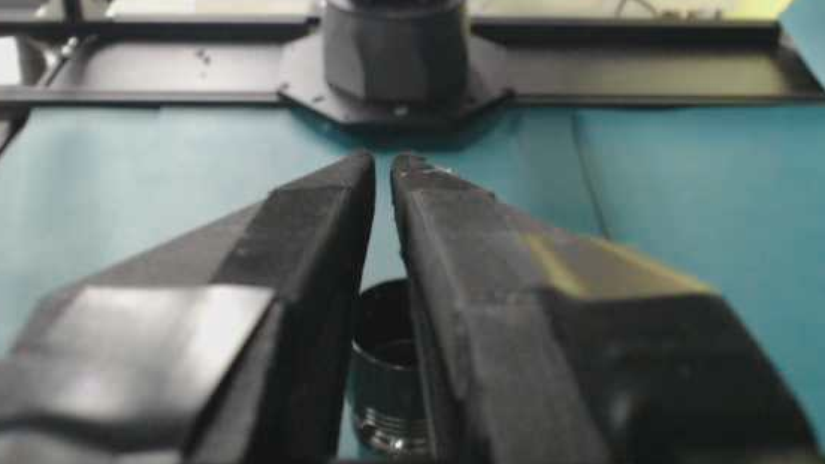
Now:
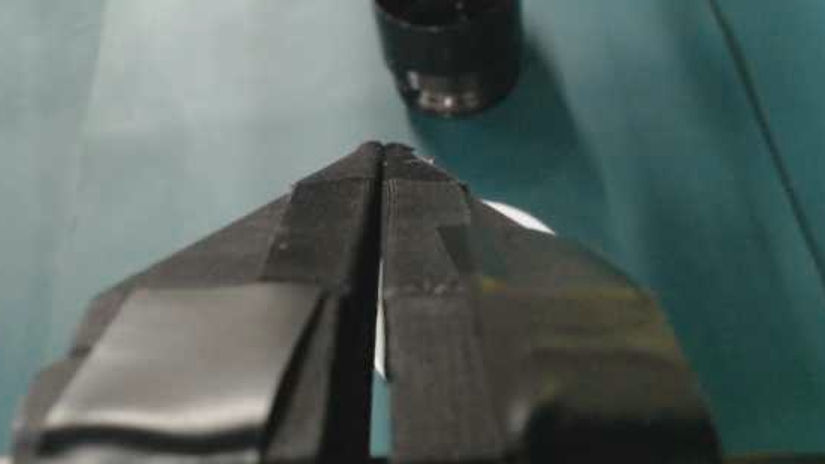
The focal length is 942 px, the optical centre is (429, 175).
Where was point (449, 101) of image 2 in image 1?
[400, 443]
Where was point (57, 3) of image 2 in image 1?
[37, 293]
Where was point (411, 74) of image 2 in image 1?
[369, 409]
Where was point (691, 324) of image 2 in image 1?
out of view
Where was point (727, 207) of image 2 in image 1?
out of view
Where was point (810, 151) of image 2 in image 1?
out of view
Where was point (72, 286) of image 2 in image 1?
out of view
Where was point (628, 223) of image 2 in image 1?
out of view
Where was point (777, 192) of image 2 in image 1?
out of view
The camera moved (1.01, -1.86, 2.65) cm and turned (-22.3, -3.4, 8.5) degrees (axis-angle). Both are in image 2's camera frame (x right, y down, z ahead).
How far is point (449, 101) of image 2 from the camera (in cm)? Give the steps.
Match in image 1: (400, 443)
Lens distortion: small
With the camera's turn undone = (400, 443) rotated by (22.3, 3.4, -8.5) degrees = (468, 67)
Disparity in y = 67 - 101 = -34 px
Pixels from centre = 67 - 175 = -108 px
Depth = (focal length × move down - pixels from centre × move ahead) / disparity = (942 × (-1.86) - (-108) × 2.65) / (-34) = (-1752.12 - (-286.2)) / (-34) = -1465.92 / (-34) = 43.1 cm
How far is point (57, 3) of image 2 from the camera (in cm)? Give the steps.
Match in image 1: (37, 293)
Lens distortion: small
With the camera's turn undone = (37, 293) rotated by (22.3, 3.4, -8.5) degrees = (90, -24)
Disparity in x = 90 - 57 = 33 px
Pixels from centre = 90 - 429 = -339 px
Depth = (focal length × move right - pixels from centre × move ahead) / disparity = (942 × 1.01 - (-339) × 2.65) / 33 = (951.42 - (-898.35)) / 33 = 1849.77 / 33 = 56.1 cm
